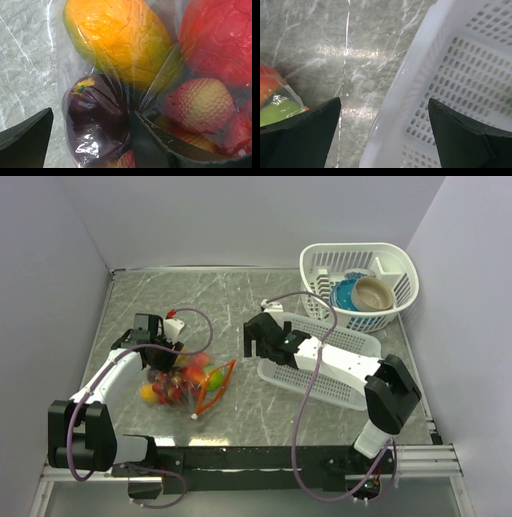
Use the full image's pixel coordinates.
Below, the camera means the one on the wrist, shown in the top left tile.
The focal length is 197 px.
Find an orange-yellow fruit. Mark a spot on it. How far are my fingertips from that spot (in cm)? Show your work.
Where the fingertips would meet: pixel (89, 114), depth ≈ 14.9 cm
Orange-yellow fruit: pixel (113, 30), depth ≈ 12.8 cm
Ahead = object depth - fingertip depth = 12.8 - 14.9 = -2.1 cm
Right of the fingertips ≈ 1.6 cm
Down from the fingertips ≈ -5.8 cm
Total distance = sqrt(ahead^2 + right^2 + down^2) = sqrt((-2.1)^2 + 1.6^2 + (-5.8)^2) = 6.4 cm
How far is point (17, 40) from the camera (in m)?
0.22
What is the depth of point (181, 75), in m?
0.13
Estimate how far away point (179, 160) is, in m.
0.06
